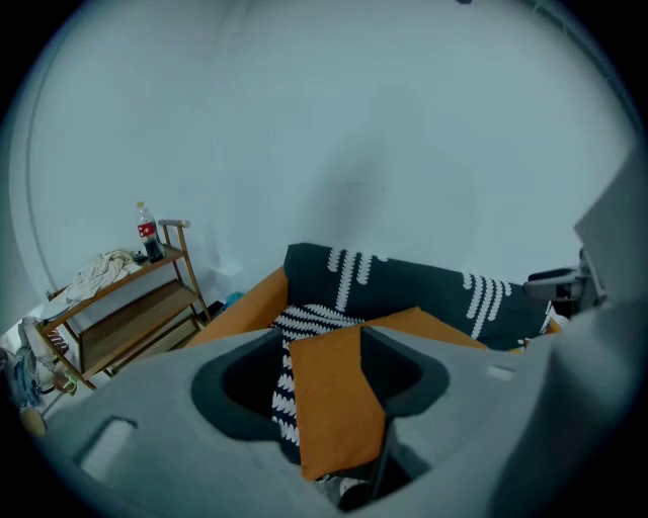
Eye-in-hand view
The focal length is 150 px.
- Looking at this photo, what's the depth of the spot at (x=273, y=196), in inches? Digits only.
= 27.1
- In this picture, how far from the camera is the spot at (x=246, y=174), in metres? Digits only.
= 0.686
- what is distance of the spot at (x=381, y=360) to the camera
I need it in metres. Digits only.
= 0.070
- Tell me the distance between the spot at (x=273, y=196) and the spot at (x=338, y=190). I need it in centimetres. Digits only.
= 31.5
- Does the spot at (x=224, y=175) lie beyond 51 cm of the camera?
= yep
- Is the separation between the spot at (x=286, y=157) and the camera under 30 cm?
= nope
